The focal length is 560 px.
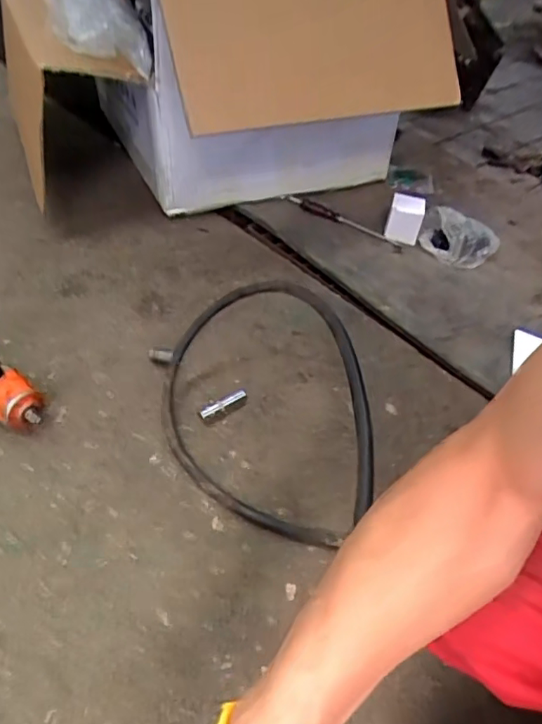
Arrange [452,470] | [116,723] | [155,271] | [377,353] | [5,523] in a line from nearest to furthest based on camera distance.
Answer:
[452,470]
[116,723]
[5,523]
[377,353]
[155,271]

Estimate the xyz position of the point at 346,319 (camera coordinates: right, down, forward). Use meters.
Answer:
(0.140, -0.079, 1.033)

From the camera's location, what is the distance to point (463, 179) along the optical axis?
1.396 meters

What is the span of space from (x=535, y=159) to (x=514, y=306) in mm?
713

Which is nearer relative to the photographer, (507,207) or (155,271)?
(155,271)

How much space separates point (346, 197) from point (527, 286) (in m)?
0.446

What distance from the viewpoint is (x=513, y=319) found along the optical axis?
1048 millimetres

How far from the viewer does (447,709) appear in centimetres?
59.3

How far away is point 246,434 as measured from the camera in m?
0.842

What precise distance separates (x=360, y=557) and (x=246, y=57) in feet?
1.844

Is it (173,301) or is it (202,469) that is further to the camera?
(173,301)

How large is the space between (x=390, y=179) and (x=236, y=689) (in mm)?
1148

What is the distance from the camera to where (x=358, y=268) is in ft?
3.685

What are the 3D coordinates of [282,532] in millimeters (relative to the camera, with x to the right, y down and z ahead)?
(15, 222, 726)

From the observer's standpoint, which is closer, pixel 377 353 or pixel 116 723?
pixel 116 723

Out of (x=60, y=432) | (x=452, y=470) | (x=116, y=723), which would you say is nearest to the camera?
(x=452, y=470)

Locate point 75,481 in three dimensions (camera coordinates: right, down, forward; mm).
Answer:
(-268, 164, 763)

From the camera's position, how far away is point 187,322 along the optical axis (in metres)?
0.999

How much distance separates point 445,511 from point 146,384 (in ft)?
2.072

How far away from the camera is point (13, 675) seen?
0.590 metres

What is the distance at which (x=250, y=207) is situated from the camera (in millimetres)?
1249

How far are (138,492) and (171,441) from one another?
8.6 centimetres

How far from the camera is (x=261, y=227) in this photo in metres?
1.190
